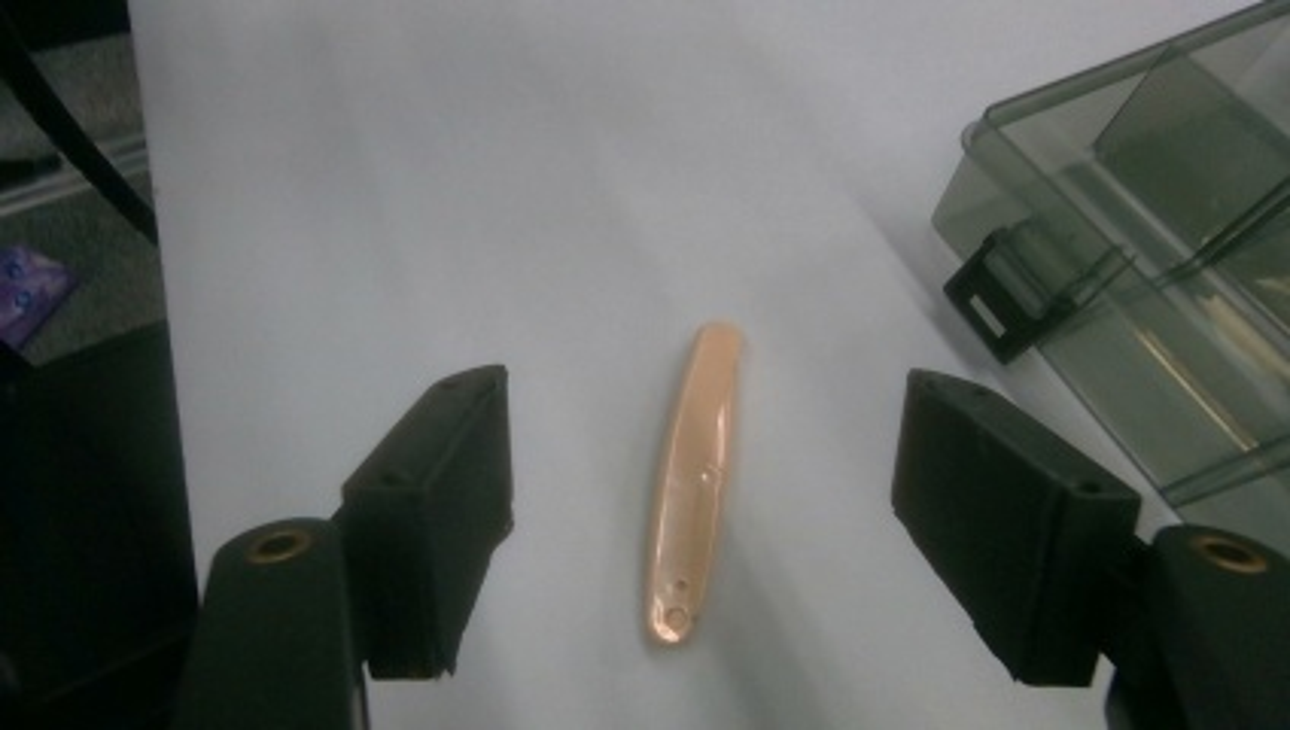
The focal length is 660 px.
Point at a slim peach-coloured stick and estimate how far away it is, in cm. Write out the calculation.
Pixel: (698, 469)
Endpoints: (662, 644), (721, 323)
Size in the image = √((721 - 662)² + (644 - 323)²) = 326 px
True size ≈ 8.2 cm
Depth = focal length · true size / size in the image = 660 · 8.2 / 326 = 16.6 cm
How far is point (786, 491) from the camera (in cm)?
16.4
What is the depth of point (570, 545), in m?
0.158
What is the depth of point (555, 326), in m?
0.186
